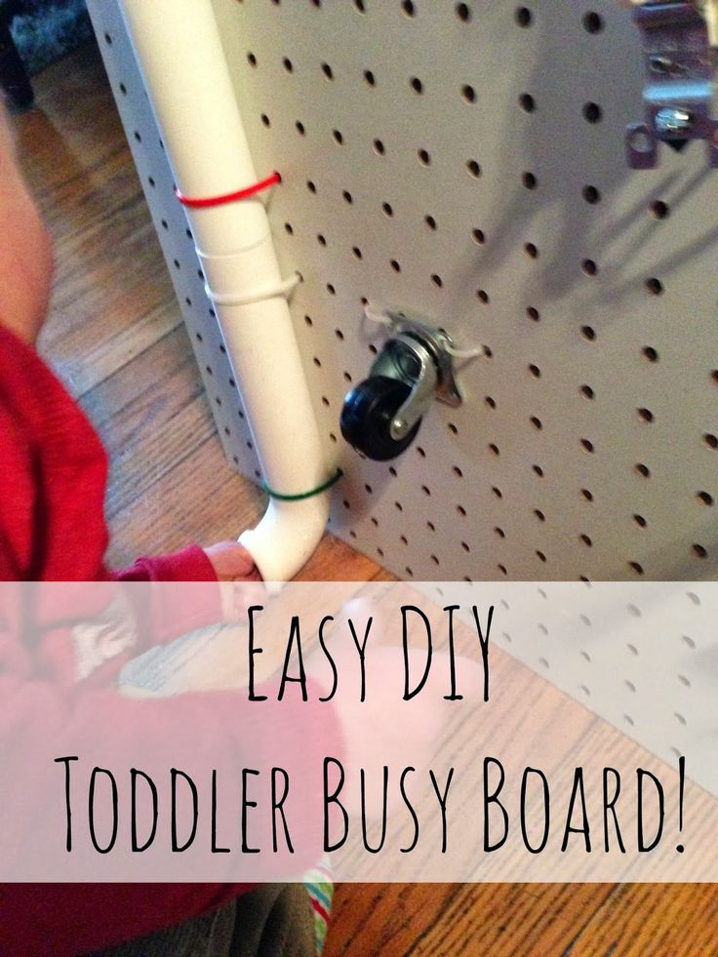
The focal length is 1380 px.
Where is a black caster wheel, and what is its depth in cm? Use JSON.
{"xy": [376, 418], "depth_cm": 64.9}
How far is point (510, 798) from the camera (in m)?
0.746
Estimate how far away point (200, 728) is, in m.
0.595
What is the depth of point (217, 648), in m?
0.817
